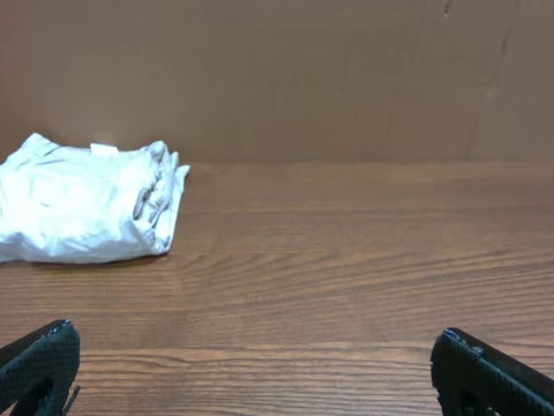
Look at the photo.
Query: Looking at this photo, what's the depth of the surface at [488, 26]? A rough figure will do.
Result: 54 centimeters.
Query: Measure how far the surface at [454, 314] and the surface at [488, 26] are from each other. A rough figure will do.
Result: 43 centimeters.
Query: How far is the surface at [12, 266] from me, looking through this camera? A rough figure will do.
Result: 38 centimeters.
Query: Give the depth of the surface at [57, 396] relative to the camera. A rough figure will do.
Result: 8 centimeters.
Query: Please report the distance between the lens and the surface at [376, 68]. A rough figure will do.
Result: 55 centimeters.
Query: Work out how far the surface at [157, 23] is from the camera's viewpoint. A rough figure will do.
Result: 50 centimeters.
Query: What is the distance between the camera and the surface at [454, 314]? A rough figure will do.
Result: 34 centimeters.
